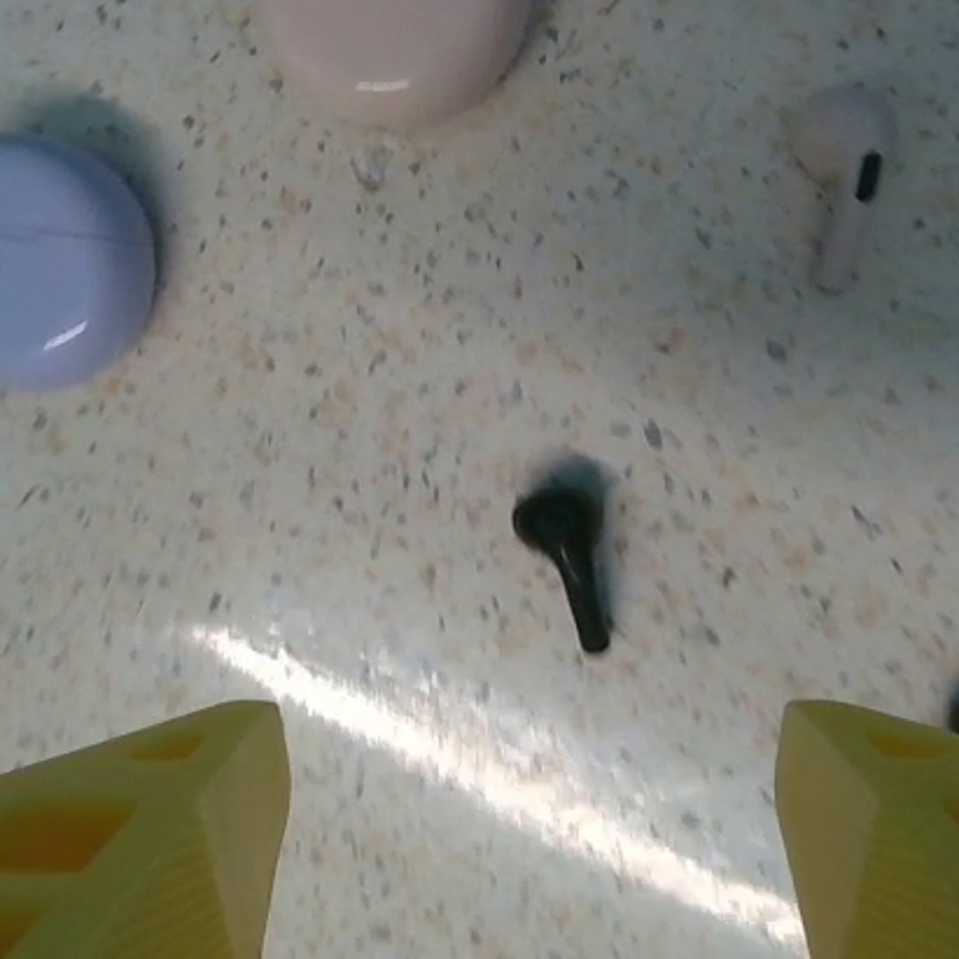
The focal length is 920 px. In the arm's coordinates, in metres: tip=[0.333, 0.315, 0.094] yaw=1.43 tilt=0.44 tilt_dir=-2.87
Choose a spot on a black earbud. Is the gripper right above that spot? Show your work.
Black earbud: at (568, 542)
Going straight down, the gripper lands at: (604, 577)
Gap right in the picture: about -0.006 m
Gap up in the picture: about 0.007 m
Picture right, in the arm's axes = (cos(yaw), sin(yaw)) = (cos(1.43), sin(1.43)) = (0.140, 0.990)
Picture up, in the arm's axes = (-sin(yaw), cos(yaw)) = (-0.990, 0.140)
Move = gap right * picture right + gap up * picture up = -0.006 * (0.140, 0.990) + 0.007 * (-0.990, 0.140) = (-0.008, -0.005) m
Target = tip + move = (0.333, 0.315) + (-0.008, -0.005) = (0.325, 0.310) m
Distance to move = sqrt((-0.008)^2 + (-0.005)^2) = 0.009 m
Lined up (within 0.02 m)? 0.009 < 0.02, so yes
